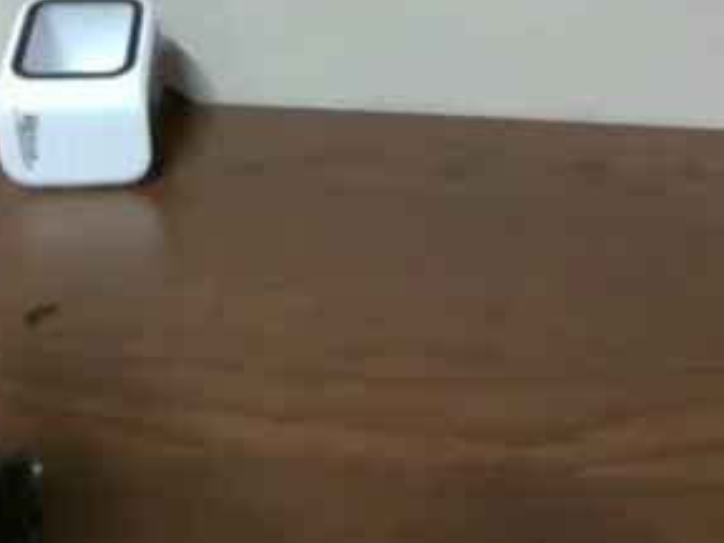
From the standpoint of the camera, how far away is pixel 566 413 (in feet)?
1.145

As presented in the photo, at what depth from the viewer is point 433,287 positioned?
427 millimetres

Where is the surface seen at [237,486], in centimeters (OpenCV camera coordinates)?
(-4.6, 8.1, 32.0)

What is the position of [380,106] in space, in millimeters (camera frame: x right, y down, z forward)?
(15, -125, 614)

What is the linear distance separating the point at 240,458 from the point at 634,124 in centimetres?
41.3

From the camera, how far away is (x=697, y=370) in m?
0.371

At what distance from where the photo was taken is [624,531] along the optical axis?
0.298 m

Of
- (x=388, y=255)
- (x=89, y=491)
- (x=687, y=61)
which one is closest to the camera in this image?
(x=89, y=491)

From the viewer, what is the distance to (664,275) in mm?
434

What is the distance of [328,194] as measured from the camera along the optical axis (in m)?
0.510

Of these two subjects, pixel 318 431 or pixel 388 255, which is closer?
pixel 318 431

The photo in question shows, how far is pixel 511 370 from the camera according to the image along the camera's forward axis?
373mm

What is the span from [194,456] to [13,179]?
276mm

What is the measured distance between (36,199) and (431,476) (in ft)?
1.019

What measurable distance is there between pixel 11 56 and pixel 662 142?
43.8 centimetres

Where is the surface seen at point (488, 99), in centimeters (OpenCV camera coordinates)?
(9.6, -12.9, 60.0)

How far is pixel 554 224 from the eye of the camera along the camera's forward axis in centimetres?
48.1

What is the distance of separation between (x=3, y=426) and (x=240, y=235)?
166mm

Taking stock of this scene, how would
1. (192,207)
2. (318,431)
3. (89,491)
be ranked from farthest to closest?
(192,207) > (318,431) > (89,491)

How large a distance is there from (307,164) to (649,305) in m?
0.242

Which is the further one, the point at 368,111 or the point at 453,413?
the point at 368,111

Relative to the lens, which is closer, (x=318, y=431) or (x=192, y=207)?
(x=318, y=431)

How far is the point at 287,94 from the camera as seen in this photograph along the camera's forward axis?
617mm
